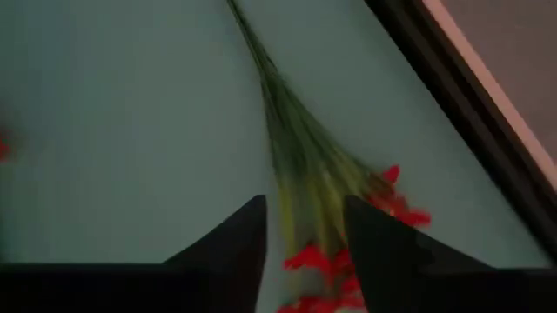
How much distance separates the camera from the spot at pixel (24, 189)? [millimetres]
197 mm
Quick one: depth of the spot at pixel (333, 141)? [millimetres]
185 mm
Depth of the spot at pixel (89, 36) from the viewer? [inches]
7.5 in
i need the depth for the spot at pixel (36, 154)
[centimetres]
19.6 cm
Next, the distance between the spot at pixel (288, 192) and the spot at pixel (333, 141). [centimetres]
4.5 cm
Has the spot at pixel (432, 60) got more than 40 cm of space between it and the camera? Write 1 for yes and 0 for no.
0
